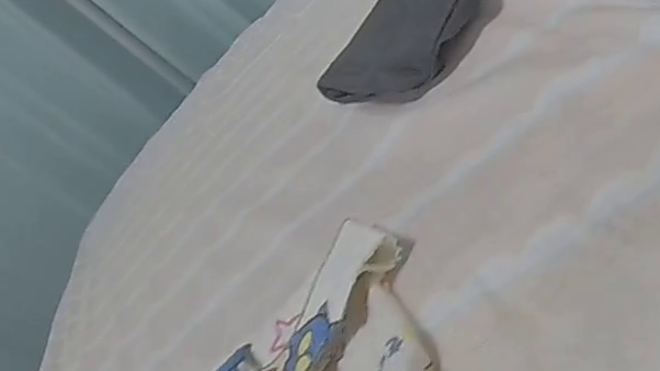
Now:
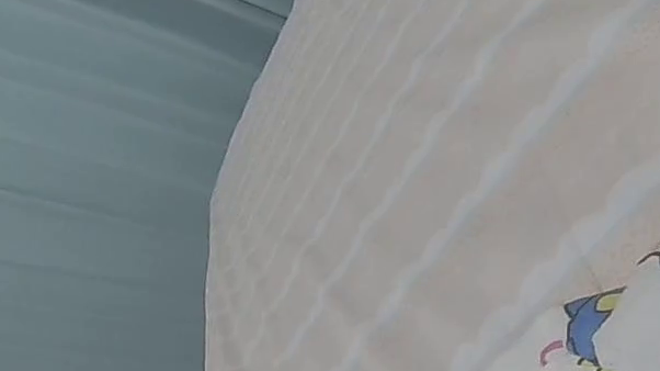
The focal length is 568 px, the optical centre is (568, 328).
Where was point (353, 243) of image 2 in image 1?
[141, 320]
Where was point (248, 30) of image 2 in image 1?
[162, 86]
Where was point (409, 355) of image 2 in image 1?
out of view
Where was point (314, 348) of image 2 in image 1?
out of view
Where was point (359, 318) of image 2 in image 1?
out of view
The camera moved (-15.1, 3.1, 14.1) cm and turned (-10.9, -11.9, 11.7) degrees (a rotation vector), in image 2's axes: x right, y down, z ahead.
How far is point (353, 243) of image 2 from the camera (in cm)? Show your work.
In image 1: (141, 320)
Lens distortion: too large to triangulate
Estimated depth: about 39.0 cm
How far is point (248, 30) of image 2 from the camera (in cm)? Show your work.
In image 1: (162, 86)
Lens distortion: too large to triangulate
Estimated depth: about 106.3 cm
